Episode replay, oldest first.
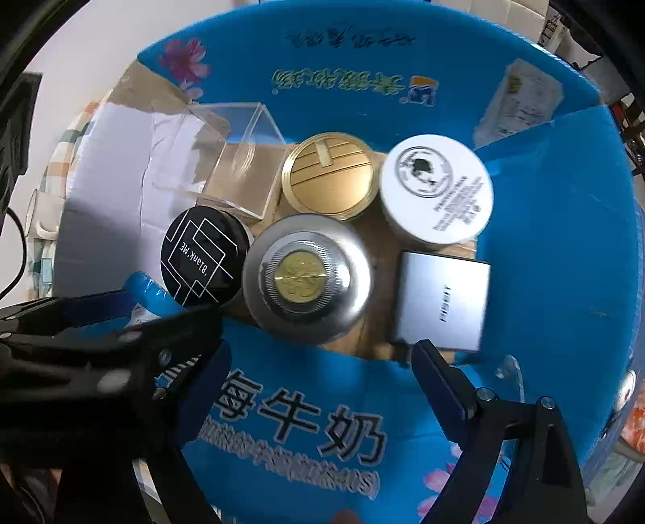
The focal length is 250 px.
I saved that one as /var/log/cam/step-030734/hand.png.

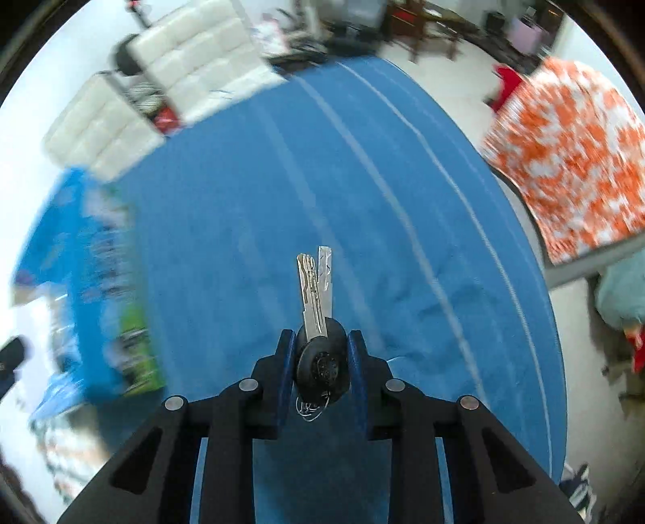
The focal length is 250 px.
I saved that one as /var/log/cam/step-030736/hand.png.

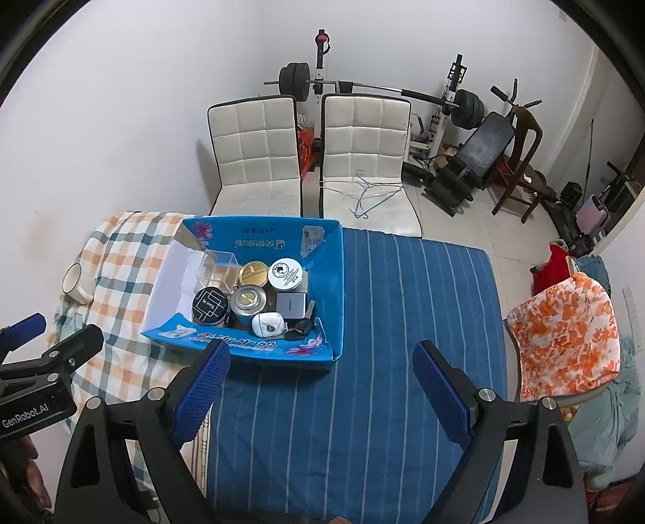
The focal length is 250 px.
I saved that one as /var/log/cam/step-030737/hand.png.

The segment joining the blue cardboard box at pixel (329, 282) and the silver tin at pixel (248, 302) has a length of 14.8 cm.
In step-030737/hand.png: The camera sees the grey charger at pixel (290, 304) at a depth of 44.6 cm.
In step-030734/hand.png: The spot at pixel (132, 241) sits 16.4 cm from the camera.
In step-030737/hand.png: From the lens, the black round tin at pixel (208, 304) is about 44.7 cm away.
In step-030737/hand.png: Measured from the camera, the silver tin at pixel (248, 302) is 42.7 cm away.
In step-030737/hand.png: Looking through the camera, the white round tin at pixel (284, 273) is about 46.9 cm away.
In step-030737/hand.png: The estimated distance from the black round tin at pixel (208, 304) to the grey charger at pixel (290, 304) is 16.3 cm.
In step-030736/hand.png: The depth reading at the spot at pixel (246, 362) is 20.3 cm.
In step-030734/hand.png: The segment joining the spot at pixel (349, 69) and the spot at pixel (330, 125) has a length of 4.9 cm.
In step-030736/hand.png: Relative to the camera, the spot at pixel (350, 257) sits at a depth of 20.9 cm.
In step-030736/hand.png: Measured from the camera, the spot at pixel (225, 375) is 20.3 cm away.
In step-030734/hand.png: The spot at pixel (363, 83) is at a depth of 11.8 cm.
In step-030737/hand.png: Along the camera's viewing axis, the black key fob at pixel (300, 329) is 41.1 cm out.
